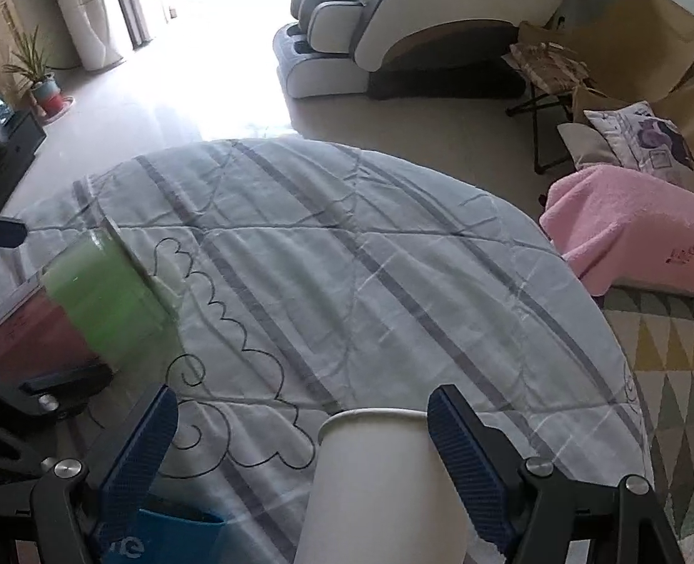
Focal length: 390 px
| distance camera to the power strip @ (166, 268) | not in frame |
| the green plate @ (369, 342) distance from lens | no green plate in this image |
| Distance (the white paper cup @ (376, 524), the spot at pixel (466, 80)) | 177 centimetres |
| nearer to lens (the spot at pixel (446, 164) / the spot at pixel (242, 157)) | the spot at pixel (242, 157) |
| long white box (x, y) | not found |
